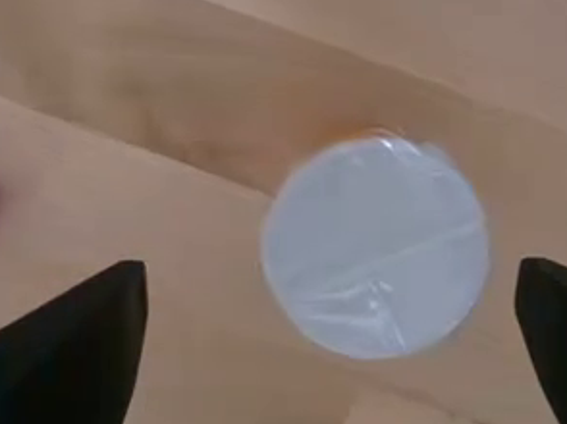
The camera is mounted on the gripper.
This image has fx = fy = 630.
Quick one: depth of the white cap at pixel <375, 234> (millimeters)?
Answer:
approximately 123 millimeters
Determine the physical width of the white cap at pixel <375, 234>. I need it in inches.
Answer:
approximately 1.7 inches
